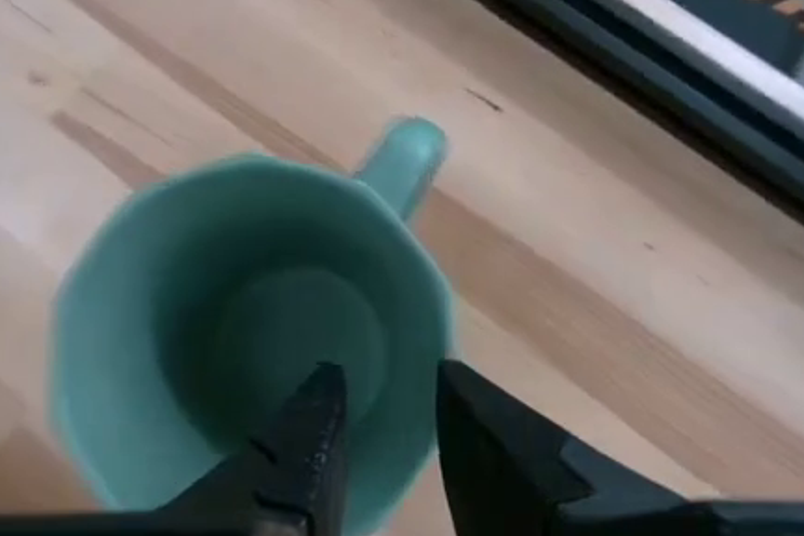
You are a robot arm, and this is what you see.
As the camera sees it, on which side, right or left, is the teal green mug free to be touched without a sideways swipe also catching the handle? left
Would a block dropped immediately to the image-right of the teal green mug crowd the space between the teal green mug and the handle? yes
